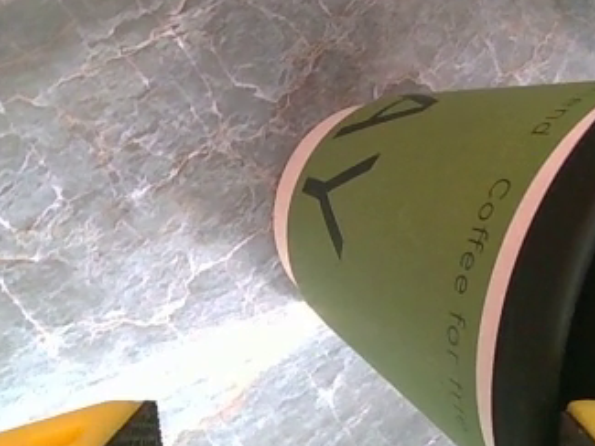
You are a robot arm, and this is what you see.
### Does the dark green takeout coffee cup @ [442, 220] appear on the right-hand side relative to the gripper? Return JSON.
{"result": true}

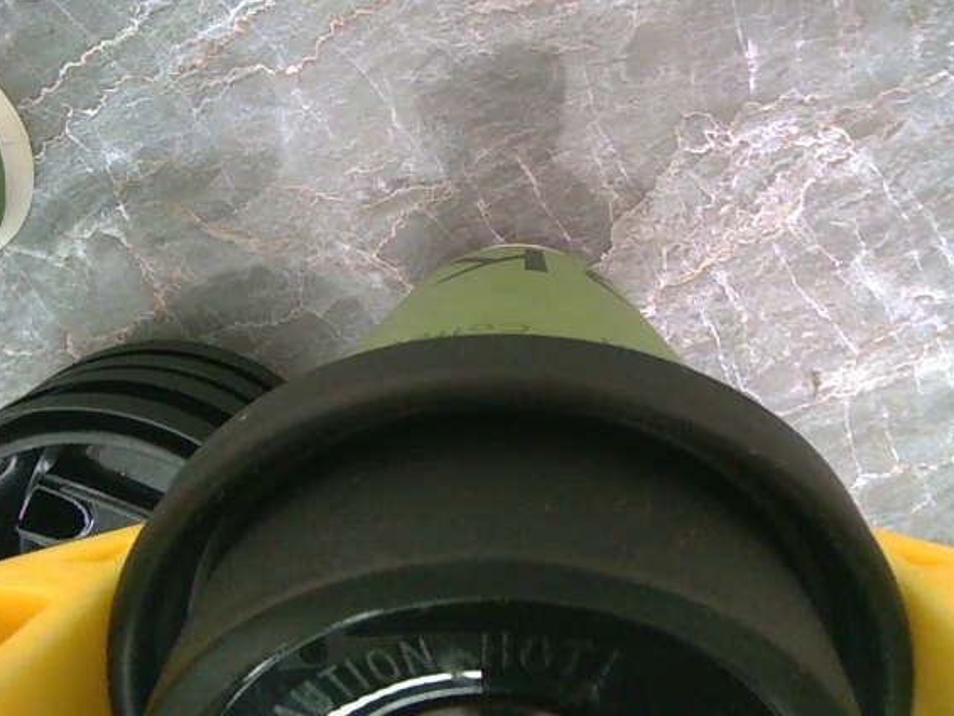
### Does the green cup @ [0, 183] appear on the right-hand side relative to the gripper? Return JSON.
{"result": false}

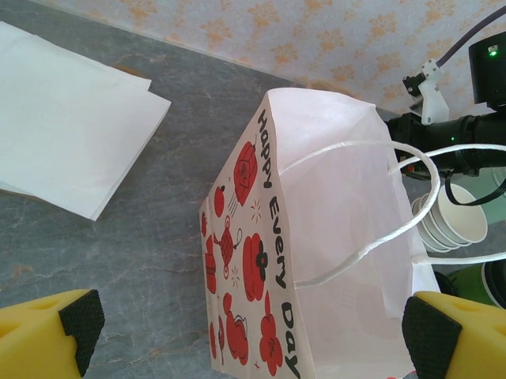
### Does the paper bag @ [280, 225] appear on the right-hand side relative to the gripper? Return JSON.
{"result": true}

